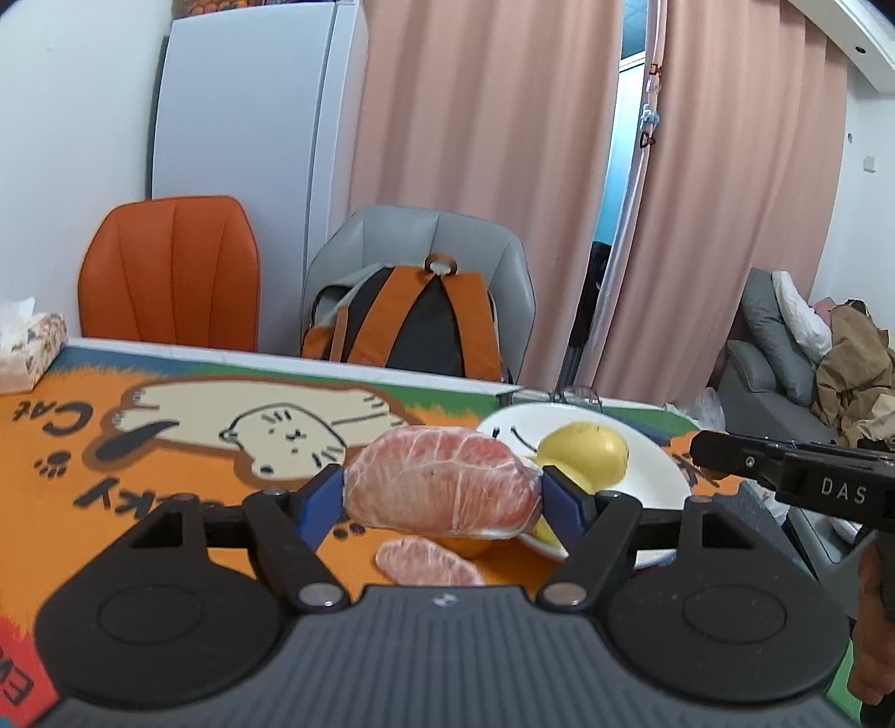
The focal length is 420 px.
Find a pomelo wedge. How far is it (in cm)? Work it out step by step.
Pixel: (442, 488)
Edge pixels: (344, 480), (541, 485)
Size in pixels = √((541 − 344)² + (485 − 480)²) = 197 px
Physical size ≈ 6.6 cm
Distance from the camera = focal length × physical size ÷ size in pixels = 420 × 6.6 ÷ 197 = 14.1 cm
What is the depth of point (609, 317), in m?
1.61
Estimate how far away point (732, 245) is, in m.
1.50
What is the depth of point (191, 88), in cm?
74.2
